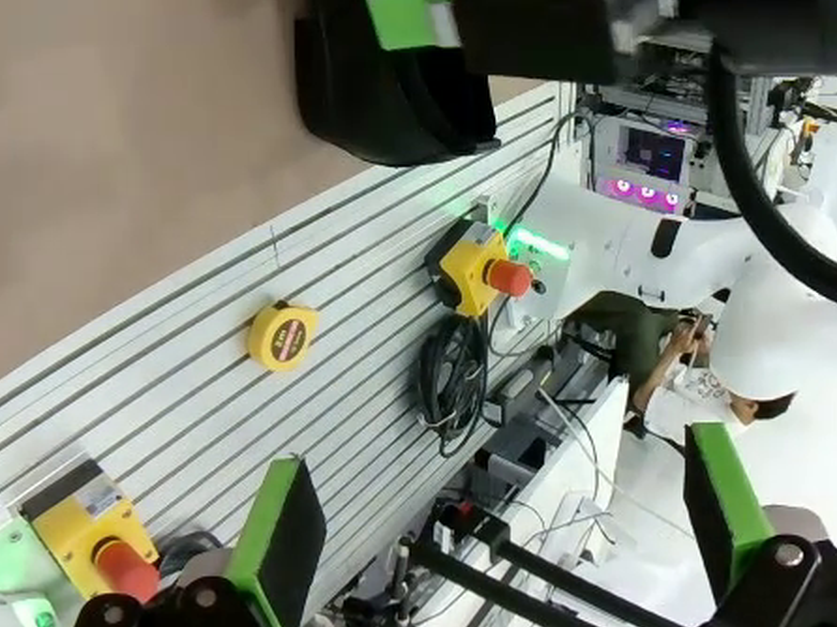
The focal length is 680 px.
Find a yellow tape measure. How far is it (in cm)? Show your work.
Position in the image: (282, 331)
Edges: (270, 368), (291, 304)
Apparent span = √((291 − 270)² + (368 − 304)²) = 67 px
Physical span ≈ 5.8 cm
Depth = focal length × physical span ÷ apparent span = 680 × 5.8 ÷ 67 = 58.9 cm
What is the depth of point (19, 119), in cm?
22.1
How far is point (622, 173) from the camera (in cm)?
286.6
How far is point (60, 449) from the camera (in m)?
0.42
